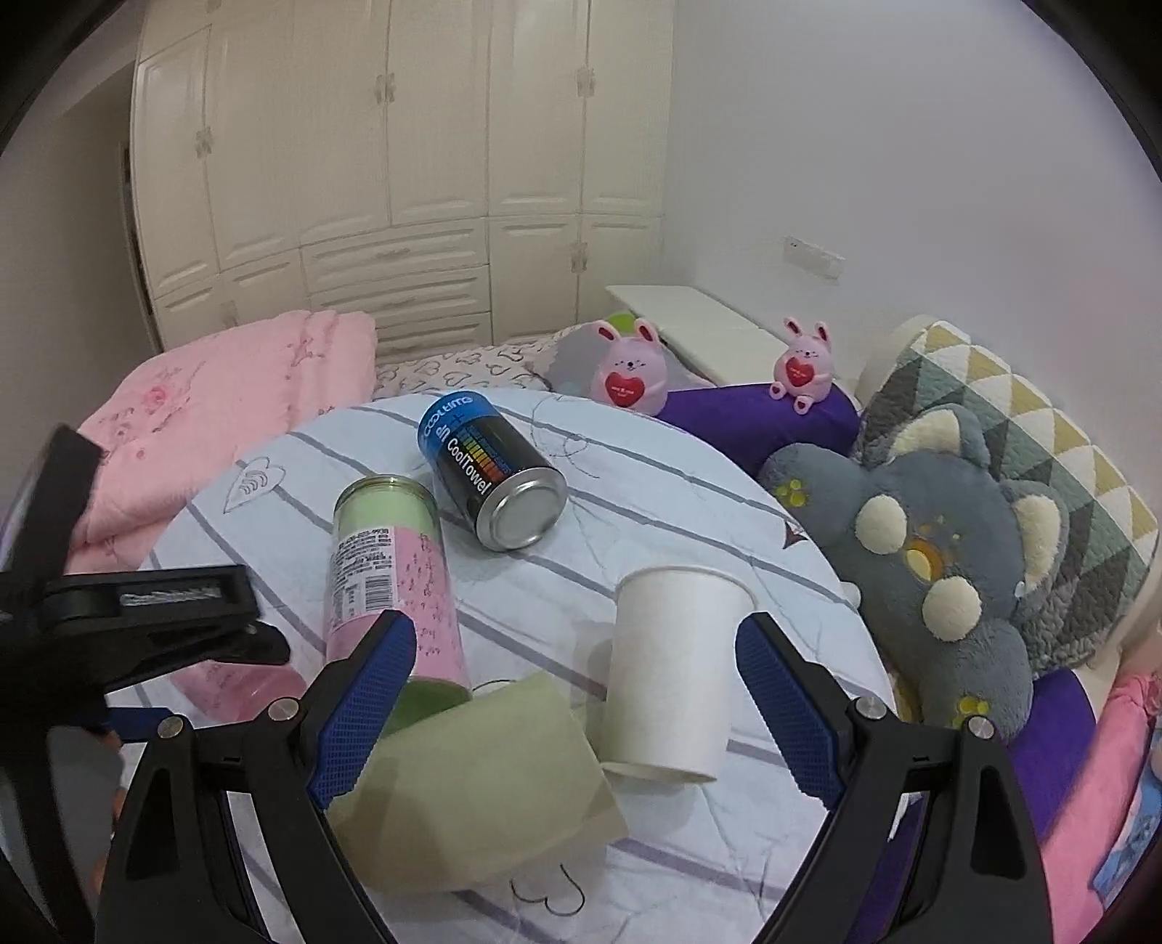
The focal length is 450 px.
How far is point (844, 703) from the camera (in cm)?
7.0
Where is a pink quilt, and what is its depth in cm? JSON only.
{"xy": [218, 407], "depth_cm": 73.7}
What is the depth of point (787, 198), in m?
1.03
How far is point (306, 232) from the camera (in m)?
1.31
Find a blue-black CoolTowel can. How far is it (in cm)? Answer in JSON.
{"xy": [491, 473], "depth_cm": 25.3}
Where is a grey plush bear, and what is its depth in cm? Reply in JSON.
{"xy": [937, 567], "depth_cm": 47.9}
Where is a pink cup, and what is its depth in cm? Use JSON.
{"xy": [233, 687], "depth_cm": 14.6}
